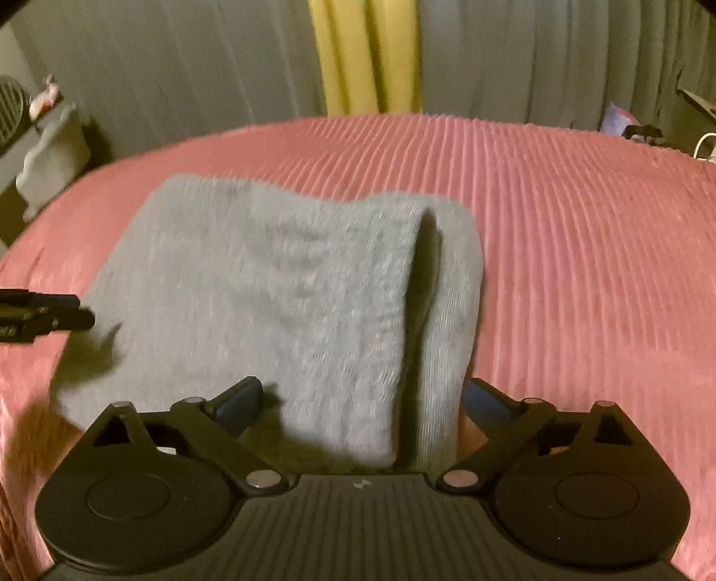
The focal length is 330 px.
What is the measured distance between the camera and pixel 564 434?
74 millimetres

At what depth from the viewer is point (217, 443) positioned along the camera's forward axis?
0.067m

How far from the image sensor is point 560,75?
26.66 inches

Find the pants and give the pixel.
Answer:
(291, 291)

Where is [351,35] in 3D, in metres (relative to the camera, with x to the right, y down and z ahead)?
(-0.042, -0.791, 0.722)

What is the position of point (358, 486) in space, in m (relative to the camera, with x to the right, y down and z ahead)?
(-0.001, 0.034, 0.056)

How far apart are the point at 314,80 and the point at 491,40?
54.8cm

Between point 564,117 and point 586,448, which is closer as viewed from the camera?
point 586,448

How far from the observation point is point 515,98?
782mm

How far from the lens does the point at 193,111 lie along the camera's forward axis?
948 millimetres

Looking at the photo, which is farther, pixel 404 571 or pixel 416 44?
pixel 416 44

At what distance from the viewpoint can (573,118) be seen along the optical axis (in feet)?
2.525

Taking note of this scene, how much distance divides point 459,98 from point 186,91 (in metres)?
0.947

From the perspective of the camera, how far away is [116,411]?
0.071 m

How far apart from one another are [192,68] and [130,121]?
17.43 inches

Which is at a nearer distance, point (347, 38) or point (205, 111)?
point (347, 38)

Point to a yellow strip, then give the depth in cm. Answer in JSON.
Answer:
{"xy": [367, 58], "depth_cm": 78.2}

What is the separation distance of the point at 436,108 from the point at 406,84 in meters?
0.122

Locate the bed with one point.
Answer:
[582, 250]

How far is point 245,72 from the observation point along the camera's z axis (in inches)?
32.51
